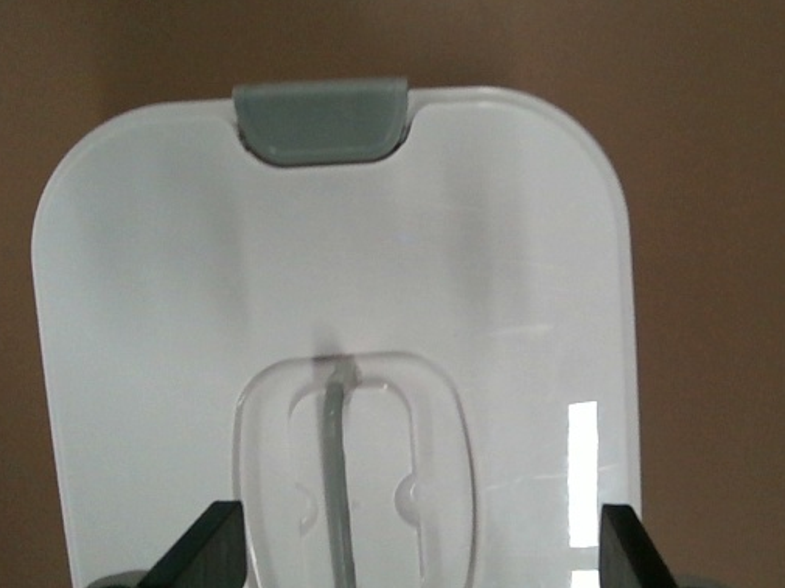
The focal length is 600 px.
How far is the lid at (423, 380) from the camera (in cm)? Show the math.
Actual size ≈ 23.4 cm
Edge pixels: (49, 394), (633, 373)
Size in pixels = √((633 − 49)² + (394 − 373)²) = 584 px
Depth = focal length × actual size ÷ size in pixels = 600 × 23.4 ÷ 584 = 24.0 cm
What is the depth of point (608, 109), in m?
0.387
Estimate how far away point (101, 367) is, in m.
0.235
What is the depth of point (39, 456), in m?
0.382
